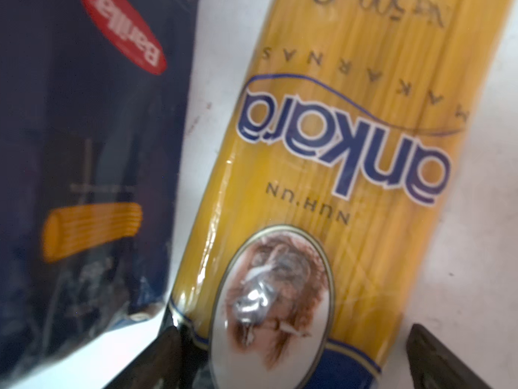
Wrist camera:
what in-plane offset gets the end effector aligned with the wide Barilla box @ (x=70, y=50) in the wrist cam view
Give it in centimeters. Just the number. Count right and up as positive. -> (-6.0, 9.1)
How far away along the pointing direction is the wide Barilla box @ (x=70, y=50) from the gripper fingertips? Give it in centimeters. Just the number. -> 1.3
